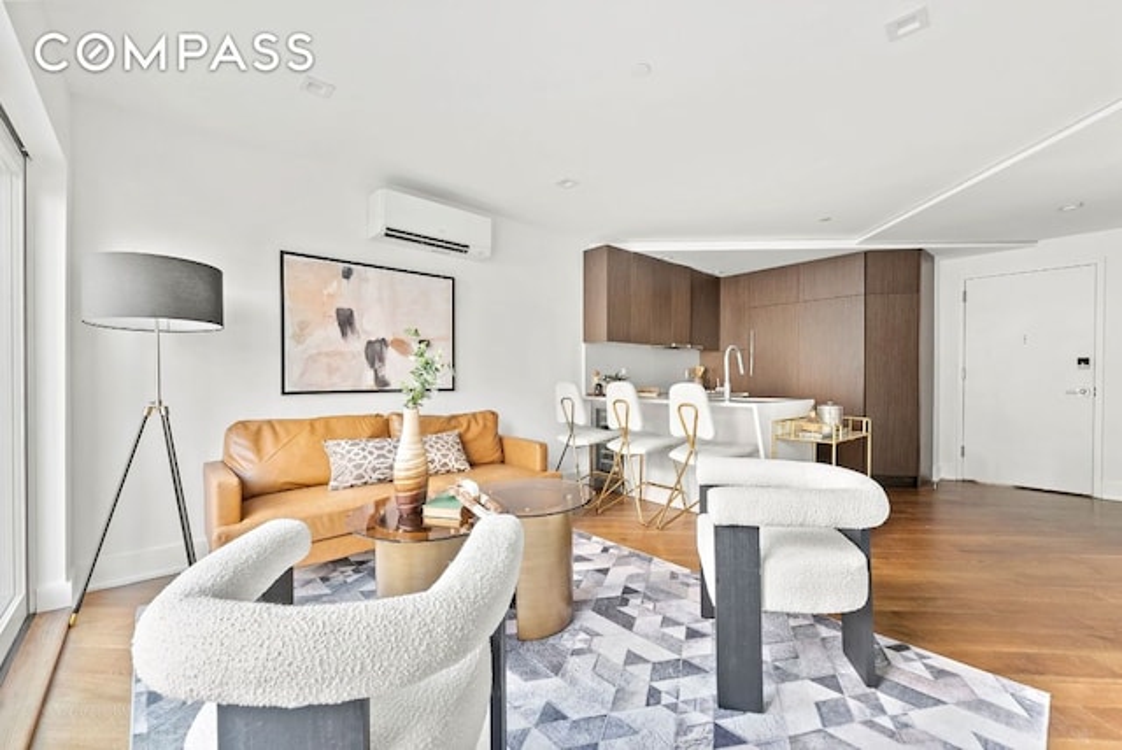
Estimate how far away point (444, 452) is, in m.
3.123
